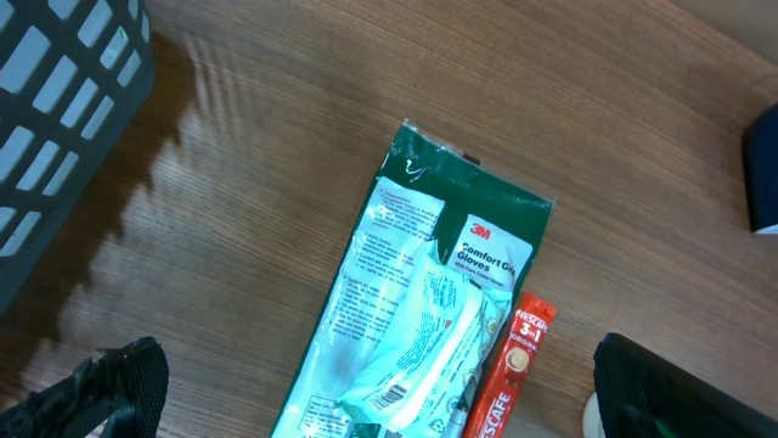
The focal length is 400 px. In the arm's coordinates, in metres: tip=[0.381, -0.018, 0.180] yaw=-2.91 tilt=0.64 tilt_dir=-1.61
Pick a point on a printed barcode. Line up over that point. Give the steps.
Printed barcode: at (395, 393)
Where the gripper would land: (336, 308)
Error right in the picture ≈ 0.036 m
Error up in the picture ≈ -0.049 m
Picture right, in the arm's axes = (cos(yaw), sin(yaw)) = (cos(-2.91), sin(-2.91)) = (-0.973, -0.230)
Picture up, in the arm's axes = (-sin(yaw), cos(yaw)) = (0.230, -0.973)
Move = error right * picture right + error up * picture up = 0.036 * (-0.973, -0.230) + (-0.049) * (0.230, -0.973) = (-0.046, 0.039) m
Target = tip + move = (0.381, -0.018) + (-0.046, 0.039) = (0.335, 0.021) m
Distance to move = sqrt((-0.046)^2 + 0.039^2) = 0.060 m
Lined up before the move (within 0.02 m)? 0.060 >= 0.02, so no
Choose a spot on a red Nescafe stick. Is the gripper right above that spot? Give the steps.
Red Nescafe stick: at (533, 316)
Where the gripper would land: (336, 308)
Error right in the picture ≈ 0.150 m
Error up in the picture ≈ -0.008 m
Picture right, in the arm's axes = (cos(yaw), sin(yaw)) = (cos(-2.91), sin(-2.91)) = (-0.973, -0.230)
Picture up, in the arm's axes = (-sin(yaw), cos(yaw)) = (0.230, -0.973)
Move = error right * picture right + error up * picture up = 0.150 * (-0.973, -0.230) + (-0.008) * (0.230, -0.973) = (-0.148, -0.027) m
Target = tip + move = (0.381, -0.018) + (-0.148, -0.027) = (0.233, -0.045) m
Distance to move = sqrt((-0.148)^2 + (-0.027)^2) = 0.150 m
Lined up (within 0.02 m)? 0.150 >= 0.02, so no
